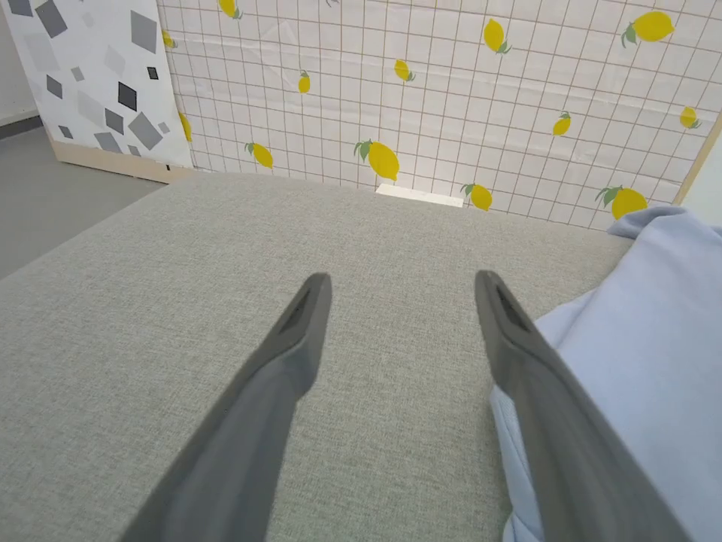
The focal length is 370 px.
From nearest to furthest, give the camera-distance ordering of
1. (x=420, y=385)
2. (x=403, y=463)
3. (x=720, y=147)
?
(x=403, y=463)
(x=420, y=385)
(x=720, y=147)

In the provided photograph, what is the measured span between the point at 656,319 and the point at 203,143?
1.124m

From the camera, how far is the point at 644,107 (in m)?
0.675

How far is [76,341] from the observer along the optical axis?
0.239m

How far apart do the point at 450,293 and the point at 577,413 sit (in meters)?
0.210

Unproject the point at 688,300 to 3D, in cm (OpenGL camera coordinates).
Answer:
(24.9, -2.3, -25.6)

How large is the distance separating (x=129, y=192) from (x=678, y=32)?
4.671ft

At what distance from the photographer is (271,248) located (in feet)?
1.037

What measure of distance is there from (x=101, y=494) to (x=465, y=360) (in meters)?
0.193

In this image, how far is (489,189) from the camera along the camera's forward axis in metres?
0.875

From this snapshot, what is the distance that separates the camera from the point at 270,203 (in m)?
0.389

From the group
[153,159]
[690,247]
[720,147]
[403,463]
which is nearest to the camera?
[403,463]

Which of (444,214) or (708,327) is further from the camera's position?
(444,214)

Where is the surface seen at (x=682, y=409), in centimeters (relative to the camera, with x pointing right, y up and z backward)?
(18.2, -7.9, -19.1)

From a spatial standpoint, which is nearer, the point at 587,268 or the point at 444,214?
the point at 587,268

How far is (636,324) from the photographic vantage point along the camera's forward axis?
23.9 cm

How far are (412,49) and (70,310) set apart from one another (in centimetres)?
76.6

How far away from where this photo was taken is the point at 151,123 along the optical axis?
1071 millimetres

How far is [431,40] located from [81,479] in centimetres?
84.9

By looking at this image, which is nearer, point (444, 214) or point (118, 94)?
point (444, 214)

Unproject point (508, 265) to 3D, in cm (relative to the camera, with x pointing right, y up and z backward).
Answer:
(12.5, 0.5, -30.4)

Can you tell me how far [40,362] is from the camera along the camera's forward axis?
8.96 inches

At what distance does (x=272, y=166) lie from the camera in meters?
1.024
